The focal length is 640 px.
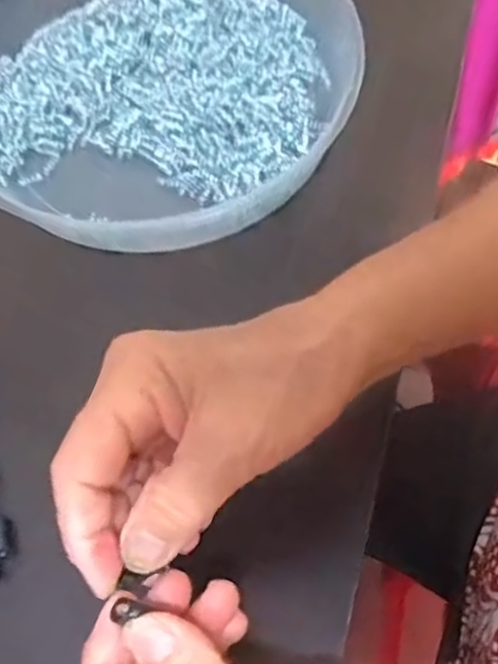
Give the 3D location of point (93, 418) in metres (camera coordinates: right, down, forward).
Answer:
(-0.049, 0.029, 0.208)

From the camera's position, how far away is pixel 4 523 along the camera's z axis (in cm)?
29.7

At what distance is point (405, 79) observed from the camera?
2.807 ft

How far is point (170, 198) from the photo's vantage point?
398 millimetres

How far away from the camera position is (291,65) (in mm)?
437

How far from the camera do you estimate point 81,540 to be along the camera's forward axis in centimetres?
21.0

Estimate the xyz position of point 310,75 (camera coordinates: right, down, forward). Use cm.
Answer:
(4.0, -14.8, 43.4)

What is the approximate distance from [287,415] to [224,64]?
0.291m

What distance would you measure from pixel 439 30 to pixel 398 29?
48mm

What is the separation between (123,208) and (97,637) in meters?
0.258

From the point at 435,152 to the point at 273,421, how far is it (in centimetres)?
79.8

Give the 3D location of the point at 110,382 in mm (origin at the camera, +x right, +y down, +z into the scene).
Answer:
(-43, 18, 211)

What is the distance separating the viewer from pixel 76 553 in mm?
210

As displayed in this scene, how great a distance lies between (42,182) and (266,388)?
0.259m

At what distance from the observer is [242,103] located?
421 mm

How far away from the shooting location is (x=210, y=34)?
1.477 feet

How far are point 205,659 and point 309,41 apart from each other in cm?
38.0

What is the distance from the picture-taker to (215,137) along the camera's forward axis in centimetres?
41.1
